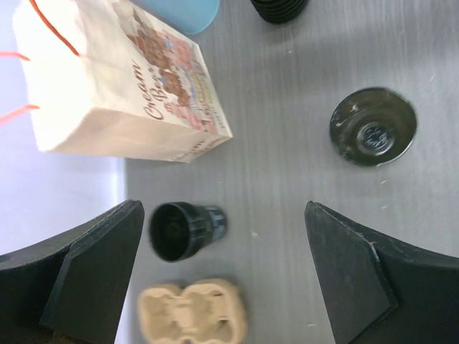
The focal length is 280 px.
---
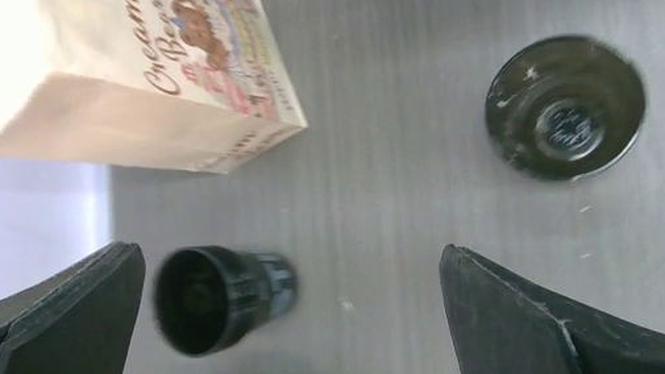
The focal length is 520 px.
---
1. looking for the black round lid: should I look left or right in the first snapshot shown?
Right
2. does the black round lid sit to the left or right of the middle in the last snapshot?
Right
